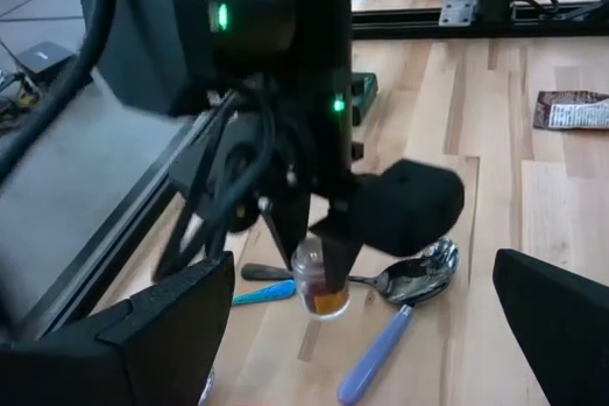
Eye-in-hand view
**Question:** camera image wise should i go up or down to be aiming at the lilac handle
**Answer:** down

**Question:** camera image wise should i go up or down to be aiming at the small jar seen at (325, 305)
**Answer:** down

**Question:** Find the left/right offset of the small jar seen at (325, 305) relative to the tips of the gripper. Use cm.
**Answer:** left: 1.5 centimetres

